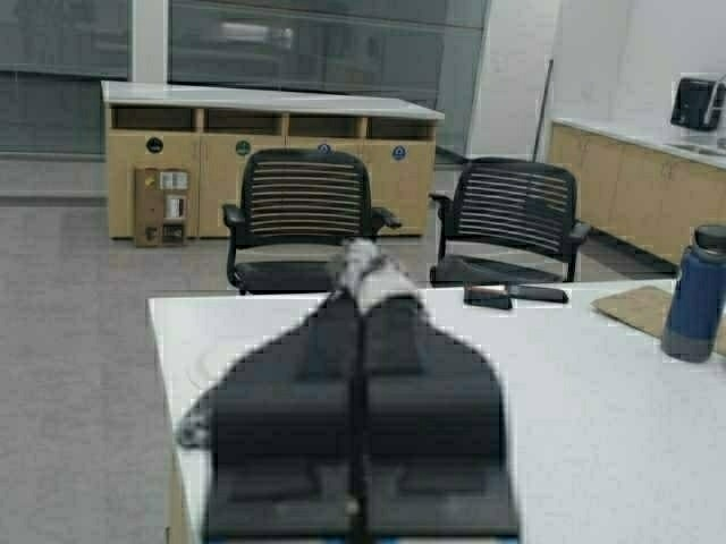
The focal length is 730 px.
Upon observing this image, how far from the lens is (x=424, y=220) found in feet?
14.654

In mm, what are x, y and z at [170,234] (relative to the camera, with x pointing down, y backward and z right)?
(-111, -4000, -1210)

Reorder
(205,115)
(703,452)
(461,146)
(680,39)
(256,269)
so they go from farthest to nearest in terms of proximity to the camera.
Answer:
(461,146) > (680,39) > (205,115) > (256,269) > (703,452)

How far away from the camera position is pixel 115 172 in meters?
3.893

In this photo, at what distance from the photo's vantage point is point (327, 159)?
2285mm

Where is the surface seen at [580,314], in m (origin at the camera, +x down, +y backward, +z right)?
(0.119, -1.431, 0.370)

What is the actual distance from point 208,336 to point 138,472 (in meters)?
1.198

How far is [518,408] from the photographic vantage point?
1047mm

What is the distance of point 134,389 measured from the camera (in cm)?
258.7

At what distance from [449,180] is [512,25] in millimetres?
1284

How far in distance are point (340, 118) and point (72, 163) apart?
8.663 ft

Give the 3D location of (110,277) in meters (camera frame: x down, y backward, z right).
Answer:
(0.112, -3.539, -1.363)

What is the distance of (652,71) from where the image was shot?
5.139 metres

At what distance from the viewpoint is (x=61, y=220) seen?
14.074ft

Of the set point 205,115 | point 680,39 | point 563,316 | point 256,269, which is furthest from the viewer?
point 680,39

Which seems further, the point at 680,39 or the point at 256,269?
the point at 680,39

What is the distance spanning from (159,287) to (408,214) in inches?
62.33

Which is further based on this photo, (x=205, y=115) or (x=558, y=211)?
(x=205, y=115)

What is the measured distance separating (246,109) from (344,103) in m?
0.628

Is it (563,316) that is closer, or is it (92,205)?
(563,316)

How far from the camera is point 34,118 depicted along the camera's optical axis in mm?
5470

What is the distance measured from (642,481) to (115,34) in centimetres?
546.9

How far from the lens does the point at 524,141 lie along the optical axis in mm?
5699
